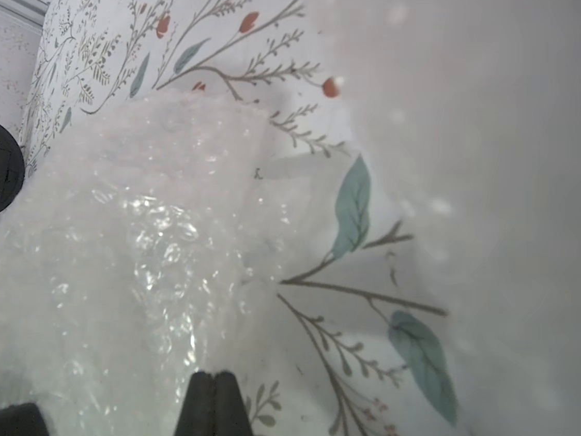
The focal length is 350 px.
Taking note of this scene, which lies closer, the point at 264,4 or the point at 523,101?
the point at 523,101

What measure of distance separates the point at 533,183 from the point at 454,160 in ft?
0.053

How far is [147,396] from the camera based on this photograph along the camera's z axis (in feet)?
0.388

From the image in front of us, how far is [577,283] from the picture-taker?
8.3 centimetres

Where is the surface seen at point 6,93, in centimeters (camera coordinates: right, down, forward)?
(-46.6, -19.2, 47.6)

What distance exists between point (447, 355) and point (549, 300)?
0.023 meters

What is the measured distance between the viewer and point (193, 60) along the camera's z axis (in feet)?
0.589

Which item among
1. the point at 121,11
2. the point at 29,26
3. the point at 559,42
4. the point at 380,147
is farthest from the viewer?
the point at 29,26

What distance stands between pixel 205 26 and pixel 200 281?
13.0 cm

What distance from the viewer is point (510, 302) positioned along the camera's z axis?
0.088 metres

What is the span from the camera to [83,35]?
31.3cm

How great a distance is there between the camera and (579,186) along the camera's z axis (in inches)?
3.33

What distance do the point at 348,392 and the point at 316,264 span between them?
0.113 ft

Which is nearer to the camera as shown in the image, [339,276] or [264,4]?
[339,276]

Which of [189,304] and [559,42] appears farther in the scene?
[189,304]

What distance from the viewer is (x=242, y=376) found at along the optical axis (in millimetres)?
125

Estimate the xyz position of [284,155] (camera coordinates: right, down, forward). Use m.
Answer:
(-0.003, -0.022, 0.131)

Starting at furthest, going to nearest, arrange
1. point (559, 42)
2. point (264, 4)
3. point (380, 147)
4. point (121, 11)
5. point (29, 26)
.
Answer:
point (29, 26) > point (121, 11) > point (264, 4) > point (380, 147) > point (559, 42)

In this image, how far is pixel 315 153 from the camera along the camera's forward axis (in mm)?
123

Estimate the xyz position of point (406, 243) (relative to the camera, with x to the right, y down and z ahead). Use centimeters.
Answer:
(2.9, 0.6, 10.2)

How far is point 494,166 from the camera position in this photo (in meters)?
0.093

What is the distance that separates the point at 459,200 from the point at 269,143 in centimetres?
6.7

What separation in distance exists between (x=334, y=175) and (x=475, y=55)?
1.79 inches
